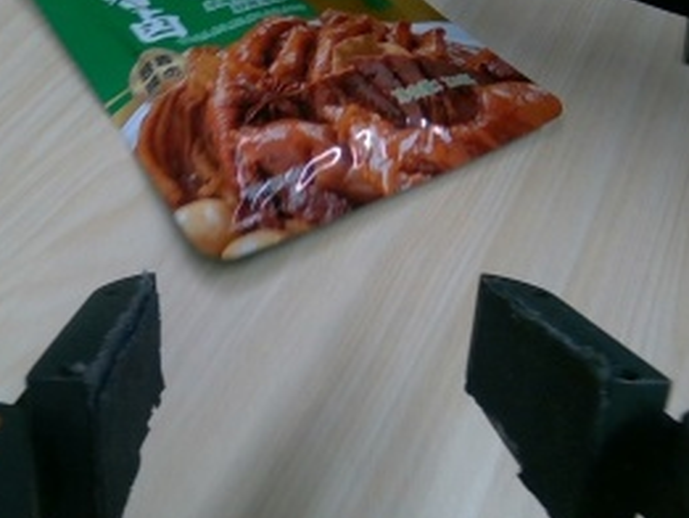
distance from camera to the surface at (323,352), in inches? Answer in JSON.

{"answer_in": 6.8}

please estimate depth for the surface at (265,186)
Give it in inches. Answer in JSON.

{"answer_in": 7.7}

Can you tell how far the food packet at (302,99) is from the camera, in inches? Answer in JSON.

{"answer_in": 8.6}

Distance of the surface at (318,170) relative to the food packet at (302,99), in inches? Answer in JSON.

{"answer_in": 1.3}

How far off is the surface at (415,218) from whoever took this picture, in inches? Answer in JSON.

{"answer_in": 8.3}

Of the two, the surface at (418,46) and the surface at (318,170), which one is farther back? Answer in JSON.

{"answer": "surface at (418,46)"}

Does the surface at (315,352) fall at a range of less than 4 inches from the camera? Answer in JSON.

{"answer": false}

